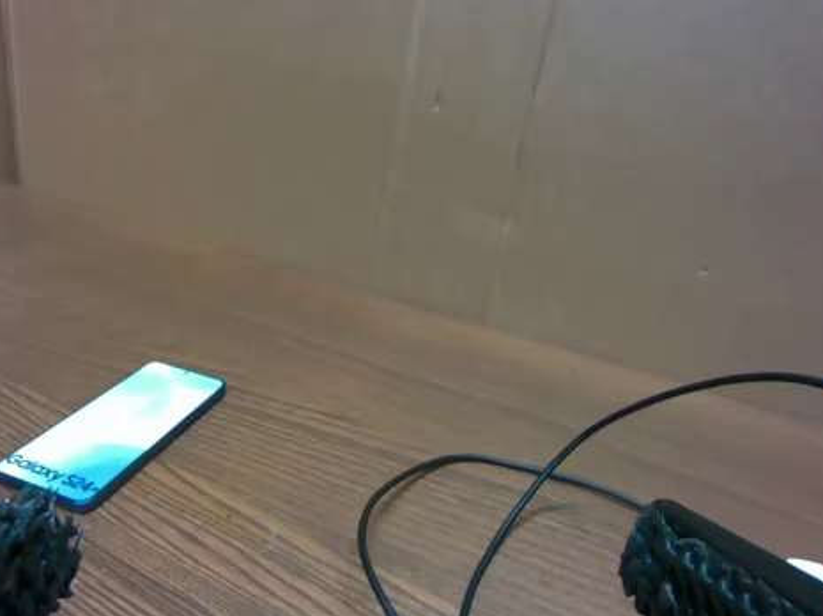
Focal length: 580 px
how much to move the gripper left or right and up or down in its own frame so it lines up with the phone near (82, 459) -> 18.5 centimetres to the left, 16.9 centimetres down
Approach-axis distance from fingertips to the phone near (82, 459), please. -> 22.7 centimetres
